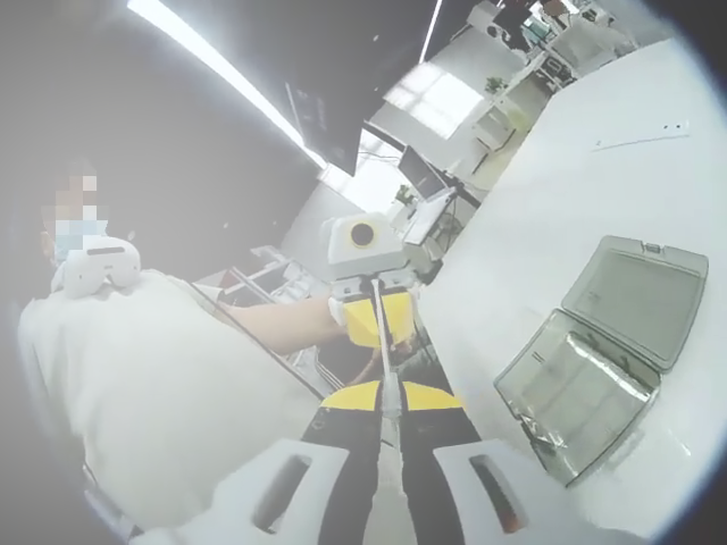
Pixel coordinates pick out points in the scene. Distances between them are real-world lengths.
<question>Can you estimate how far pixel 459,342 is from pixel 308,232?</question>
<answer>429.6 centimeters</answer>
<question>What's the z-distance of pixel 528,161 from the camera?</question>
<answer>61.0 centimeters</answer>
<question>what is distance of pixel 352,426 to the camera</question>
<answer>6.8 centimeters</answer>
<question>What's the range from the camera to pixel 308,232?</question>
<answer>432.4 centimeters</answer>
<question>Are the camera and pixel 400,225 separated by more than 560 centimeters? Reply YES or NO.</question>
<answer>NO</answer>
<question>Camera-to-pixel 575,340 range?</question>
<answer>20.8 centimeters</answer>
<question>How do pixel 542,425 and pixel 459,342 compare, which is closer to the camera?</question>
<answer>pixel 542,425</answer>
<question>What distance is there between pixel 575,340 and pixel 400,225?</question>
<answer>261.7 centimeters</answer>
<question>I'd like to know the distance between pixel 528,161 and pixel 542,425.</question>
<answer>75.2 centimeters</answer>
